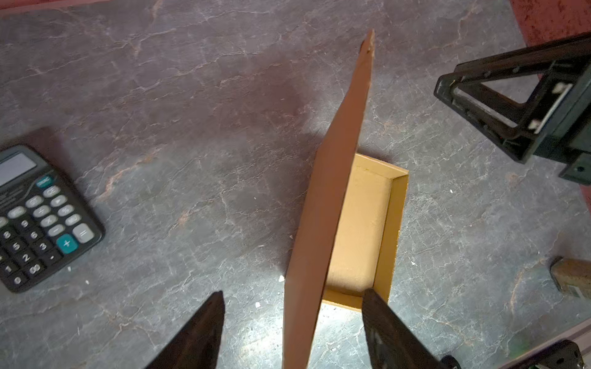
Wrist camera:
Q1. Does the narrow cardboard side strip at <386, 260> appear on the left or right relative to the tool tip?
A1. right

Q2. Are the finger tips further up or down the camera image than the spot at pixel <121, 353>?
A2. up

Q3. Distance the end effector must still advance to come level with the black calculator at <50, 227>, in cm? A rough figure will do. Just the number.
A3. 16

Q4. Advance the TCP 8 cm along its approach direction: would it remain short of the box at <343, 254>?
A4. yes

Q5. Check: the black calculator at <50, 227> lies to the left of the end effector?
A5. yes

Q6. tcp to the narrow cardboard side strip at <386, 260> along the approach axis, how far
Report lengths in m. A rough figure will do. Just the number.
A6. 0.17

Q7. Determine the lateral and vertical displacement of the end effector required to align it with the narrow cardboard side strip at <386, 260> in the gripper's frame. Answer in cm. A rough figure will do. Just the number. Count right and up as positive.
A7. +15, -16

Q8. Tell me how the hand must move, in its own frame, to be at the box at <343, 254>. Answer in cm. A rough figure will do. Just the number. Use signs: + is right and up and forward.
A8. +8, -15, +19

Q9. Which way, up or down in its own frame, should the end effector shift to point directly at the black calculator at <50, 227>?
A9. down

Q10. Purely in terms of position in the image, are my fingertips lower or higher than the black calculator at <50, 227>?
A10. lower

